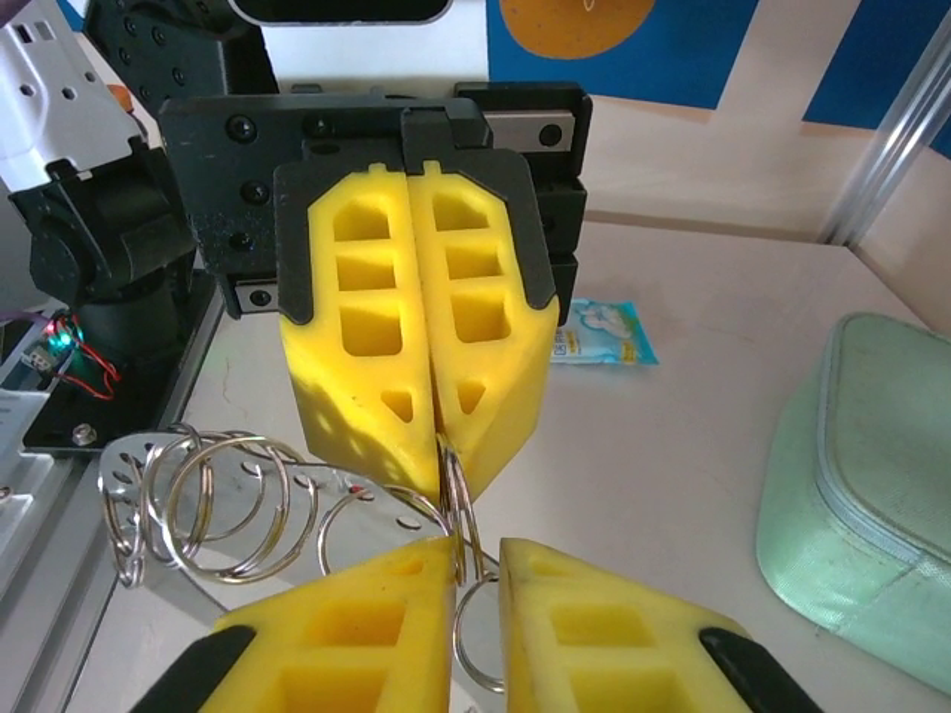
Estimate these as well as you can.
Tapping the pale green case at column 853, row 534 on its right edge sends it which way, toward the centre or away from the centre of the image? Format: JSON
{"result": "toward the centre"}
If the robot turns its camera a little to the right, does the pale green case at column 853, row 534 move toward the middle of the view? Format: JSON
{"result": "yes"}
